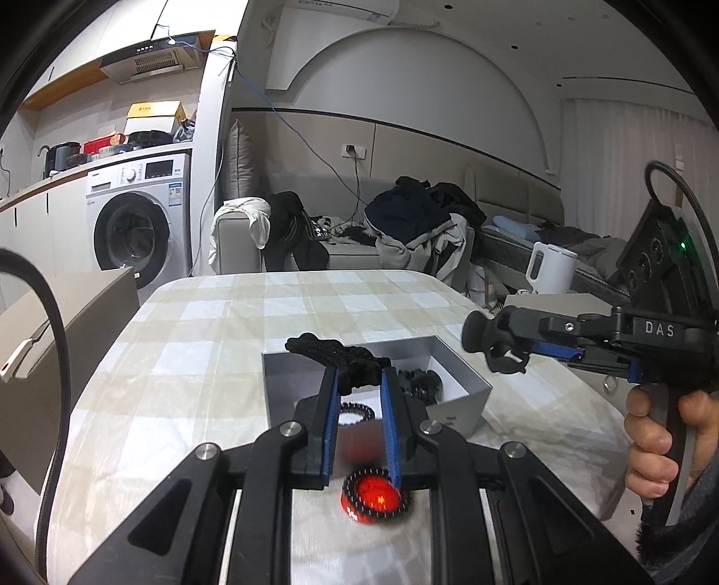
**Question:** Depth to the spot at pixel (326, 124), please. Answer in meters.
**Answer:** It's roughly 1.59 m from the lens.

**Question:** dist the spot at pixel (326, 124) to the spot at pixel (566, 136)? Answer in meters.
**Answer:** Somewhere around 3.01 m.

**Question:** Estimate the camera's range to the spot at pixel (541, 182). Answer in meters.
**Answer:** The depth is 2.40 m.

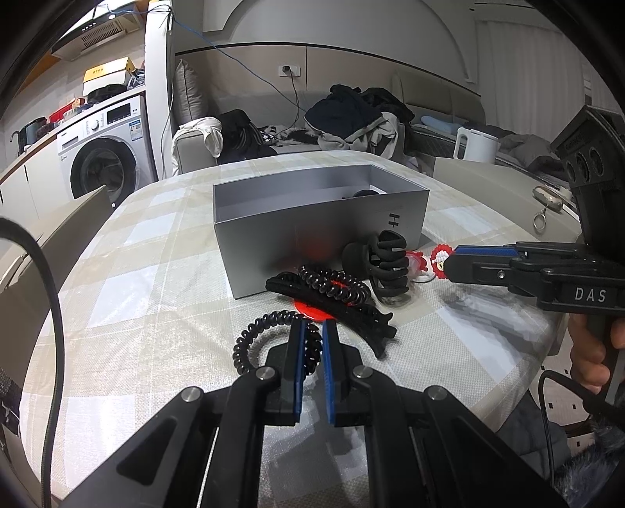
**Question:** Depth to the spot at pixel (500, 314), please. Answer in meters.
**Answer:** It's roughly 0.15 m from the lens.

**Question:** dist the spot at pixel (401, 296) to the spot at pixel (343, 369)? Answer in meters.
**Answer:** Somewhere around 0.12 m.

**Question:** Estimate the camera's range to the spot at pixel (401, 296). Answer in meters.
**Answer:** The depth is 0.18 m.

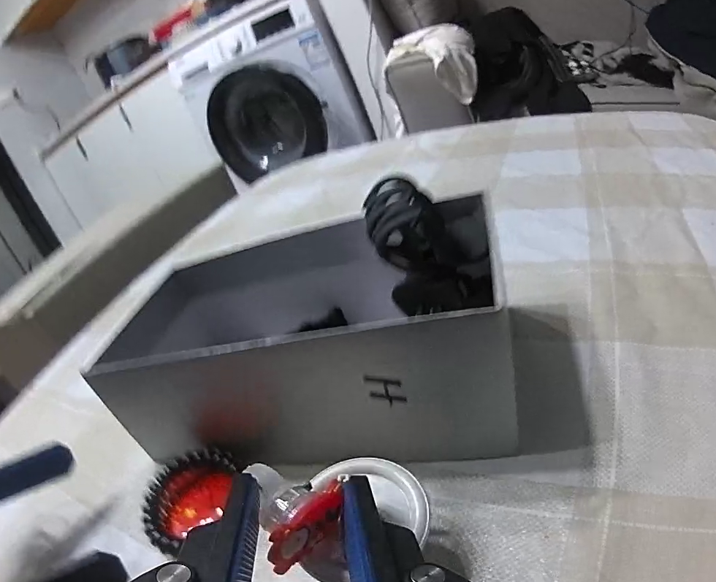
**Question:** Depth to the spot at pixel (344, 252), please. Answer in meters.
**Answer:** It's roughly 0.24 m from the lens.

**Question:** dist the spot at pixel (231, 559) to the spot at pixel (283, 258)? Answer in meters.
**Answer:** Somewhere around 0.19 m.

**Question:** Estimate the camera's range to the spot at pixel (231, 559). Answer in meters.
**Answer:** The depth is 0.07 m.

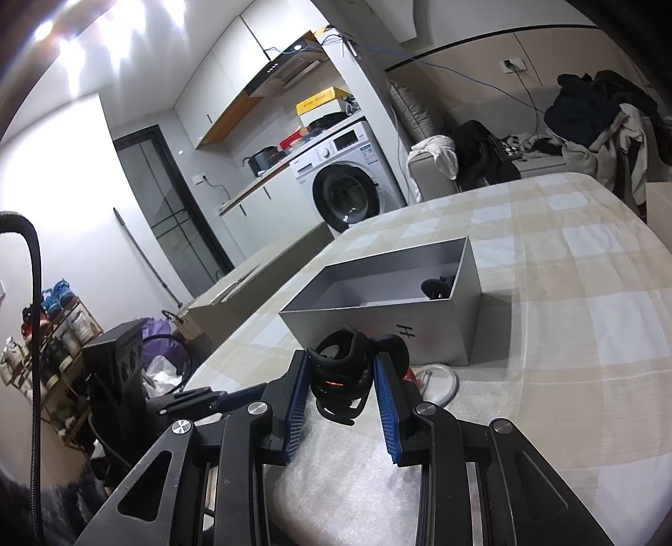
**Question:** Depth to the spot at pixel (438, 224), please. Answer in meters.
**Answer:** It's roughly 0.46 m from the lens.

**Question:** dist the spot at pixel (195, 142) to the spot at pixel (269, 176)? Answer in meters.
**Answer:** Somewhere around 1.21 m.

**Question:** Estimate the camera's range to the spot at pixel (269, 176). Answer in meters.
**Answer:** The depth is 1.81 m.

